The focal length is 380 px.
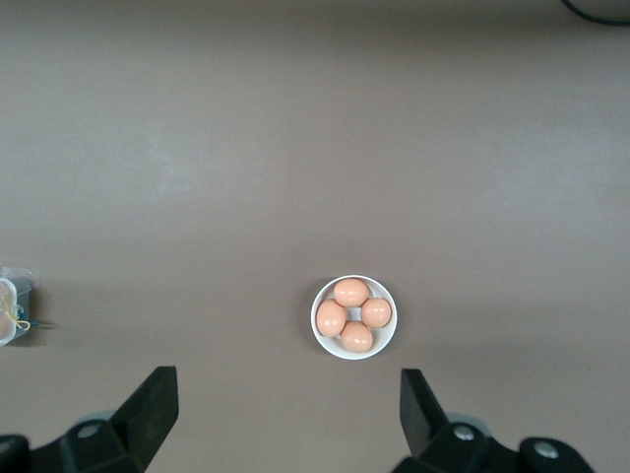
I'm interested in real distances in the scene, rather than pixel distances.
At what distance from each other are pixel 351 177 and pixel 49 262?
48.2 centimetres

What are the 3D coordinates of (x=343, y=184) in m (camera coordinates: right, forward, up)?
(0.038, 0.562, 0.078)

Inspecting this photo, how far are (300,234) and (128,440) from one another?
461 millimetres

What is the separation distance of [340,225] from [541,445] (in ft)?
1.557

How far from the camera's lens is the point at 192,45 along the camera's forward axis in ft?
1.829

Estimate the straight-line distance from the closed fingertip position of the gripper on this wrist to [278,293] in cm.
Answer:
41.3

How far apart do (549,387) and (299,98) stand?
0.567 metres

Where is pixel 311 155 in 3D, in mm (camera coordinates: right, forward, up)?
(-9, 561, 122)

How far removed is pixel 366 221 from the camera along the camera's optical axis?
1.848 ft

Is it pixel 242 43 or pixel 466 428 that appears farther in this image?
pixel 242 43

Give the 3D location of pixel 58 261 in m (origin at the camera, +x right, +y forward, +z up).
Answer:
(-0.400, 0.583, -0.036)

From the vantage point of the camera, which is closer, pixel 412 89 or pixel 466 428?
pixel 466 428

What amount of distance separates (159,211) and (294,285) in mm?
232

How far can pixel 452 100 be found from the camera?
1.802 feet

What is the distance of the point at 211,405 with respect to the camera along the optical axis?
23.04 inches

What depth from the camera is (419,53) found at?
1.796ft

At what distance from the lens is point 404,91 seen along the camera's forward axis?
0.551 meters

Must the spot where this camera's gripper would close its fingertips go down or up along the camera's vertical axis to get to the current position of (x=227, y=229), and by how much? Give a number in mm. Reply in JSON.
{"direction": "up", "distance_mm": 73}

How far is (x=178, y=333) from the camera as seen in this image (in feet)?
1.910

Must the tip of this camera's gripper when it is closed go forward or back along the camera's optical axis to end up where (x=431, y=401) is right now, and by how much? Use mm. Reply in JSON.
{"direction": "back", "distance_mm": 42}

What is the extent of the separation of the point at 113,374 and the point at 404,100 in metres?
0.608

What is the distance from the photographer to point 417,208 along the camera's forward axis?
56.0cm

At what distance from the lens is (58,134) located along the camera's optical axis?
1.875 ft

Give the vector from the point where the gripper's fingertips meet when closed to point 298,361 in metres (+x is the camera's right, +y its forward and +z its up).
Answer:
(-0.017, 0.413, -0.127)
